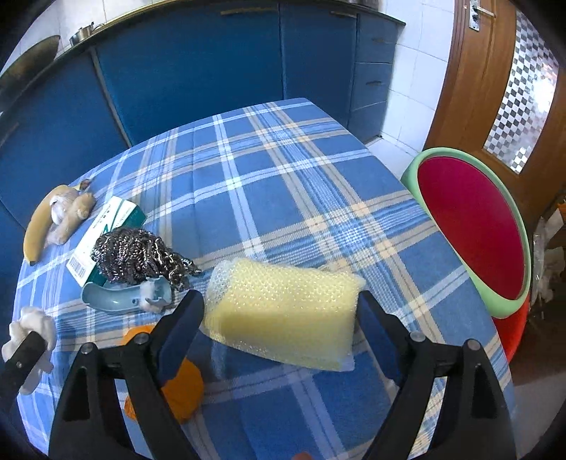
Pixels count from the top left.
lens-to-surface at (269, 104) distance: 30 cm
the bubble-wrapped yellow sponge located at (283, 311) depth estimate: 11 cm
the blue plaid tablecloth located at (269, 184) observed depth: 18 cm
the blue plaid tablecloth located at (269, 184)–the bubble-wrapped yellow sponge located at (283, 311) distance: 11 cm
